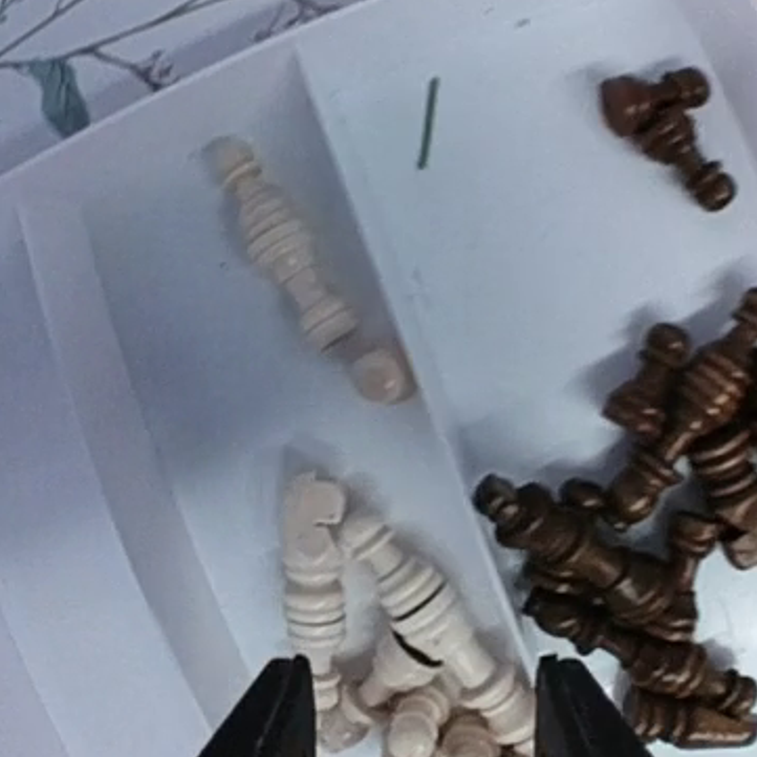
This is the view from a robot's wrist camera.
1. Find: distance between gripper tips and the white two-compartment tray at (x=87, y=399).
11.4 centimetres, roughly.
